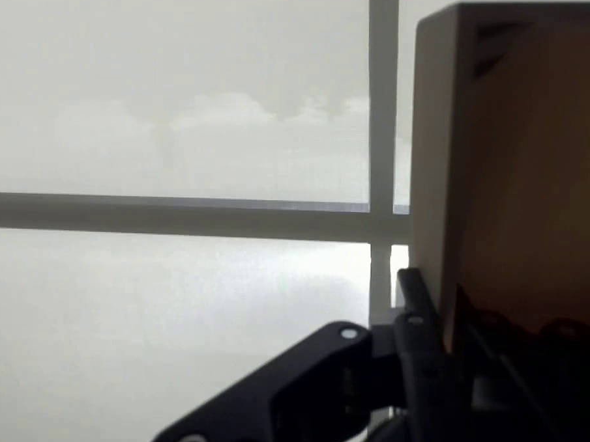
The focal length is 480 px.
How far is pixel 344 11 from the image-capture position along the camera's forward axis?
68.8 centimetres

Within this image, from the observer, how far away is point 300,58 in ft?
2.39

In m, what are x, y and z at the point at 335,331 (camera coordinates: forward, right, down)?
(0.116, 0.010, 0.027)

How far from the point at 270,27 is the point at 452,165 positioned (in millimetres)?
665

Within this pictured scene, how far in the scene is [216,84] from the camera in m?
0.78

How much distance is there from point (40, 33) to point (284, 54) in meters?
0.40

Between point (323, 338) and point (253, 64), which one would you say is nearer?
point (323, 338)

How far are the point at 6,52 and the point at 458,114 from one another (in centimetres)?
92.5

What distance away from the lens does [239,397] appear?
0.10m

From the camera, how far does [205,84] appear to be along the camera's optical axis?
78.0 centimetres

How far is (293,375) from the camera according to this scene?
0.331ft

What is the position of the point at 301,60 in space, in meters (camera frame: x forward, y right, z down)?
(0.730, 0.011, -0.243)

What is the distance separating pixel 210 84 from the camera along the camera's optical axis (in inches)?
30.63

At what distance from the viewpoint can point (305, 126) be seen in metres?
0.77

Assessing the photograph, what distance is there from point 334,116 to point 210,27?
228 mm

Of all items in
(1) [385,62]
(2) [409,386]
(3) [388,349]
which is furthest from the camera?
(1) [385,62]

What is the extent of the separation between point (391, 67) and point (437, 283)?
615 millimetres

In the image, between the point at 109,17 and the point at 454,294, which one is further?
the point at 109,17

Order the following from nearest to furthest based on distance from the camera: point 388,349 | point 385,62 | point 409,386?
point 409,386 → point 388,349 → point 385,62

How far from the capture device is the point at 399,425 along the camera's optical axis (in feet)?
0.29

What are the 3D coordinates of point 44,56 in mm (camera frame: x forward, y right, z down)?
(831, -405, -268)

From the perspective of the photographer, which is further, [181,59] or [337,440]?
[181,59]

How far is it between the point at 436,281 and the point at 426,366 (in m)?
0.05
